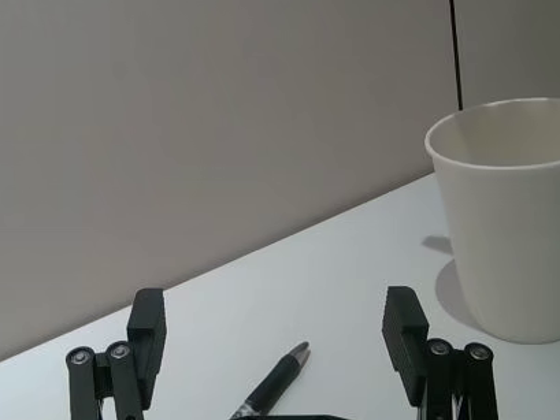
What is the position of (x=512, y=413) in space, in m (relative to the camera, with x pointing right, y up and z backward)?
(0.110, -0.097, -0.261)

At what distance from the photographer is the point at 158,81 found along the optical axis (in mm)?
369

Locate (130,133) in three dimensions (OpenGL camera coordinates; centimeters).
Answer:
(-10.5, 5.4, -37.3)

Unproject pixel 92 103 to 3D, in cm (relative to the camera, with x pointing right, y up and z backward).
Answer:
(-12.6, 7.2, -35.4)

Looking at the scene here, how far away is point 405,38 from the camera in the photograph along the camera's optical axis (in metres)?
0.445

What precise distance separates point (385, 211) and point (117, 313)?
23.3 cm

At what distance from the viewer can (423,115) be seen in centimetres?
48.2

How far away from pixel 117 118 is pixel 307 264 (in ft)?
0.577

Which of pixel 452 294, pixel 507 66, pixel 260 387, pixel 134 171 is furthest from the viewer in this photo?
pixel 507 66

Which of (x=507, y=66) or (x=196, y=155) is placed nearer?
(x=196, y=155)

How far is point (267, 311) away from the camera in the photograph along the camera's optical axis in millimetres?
373

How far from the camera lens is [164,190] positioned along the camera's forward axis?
400 millimetres

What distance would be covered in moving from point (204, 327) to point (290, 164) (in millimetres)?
150

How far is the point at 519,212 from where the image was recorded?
0.829ft

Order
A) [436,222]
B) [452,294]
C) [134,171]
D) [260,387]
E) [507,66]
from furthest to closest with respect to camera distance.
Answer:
[507,66]
[436,222]
[134,171]
[452,294]
[260,387]

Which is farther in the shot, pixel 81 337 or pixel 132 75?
pixel 81 337

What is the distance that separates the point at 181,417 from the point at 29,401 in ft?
0.369

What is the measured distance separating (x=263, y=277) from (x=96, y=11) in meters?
0.220

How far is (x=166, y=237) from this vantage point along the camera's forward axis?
41.5cm

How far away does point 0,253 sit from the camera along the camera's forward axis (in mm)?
362

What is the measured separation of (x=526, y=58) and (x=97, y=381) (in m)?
0.500

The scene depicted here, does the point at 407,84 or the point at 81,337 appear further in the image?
the point at 407,84

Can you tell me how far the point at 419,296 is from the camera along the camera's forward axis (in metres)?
0.353
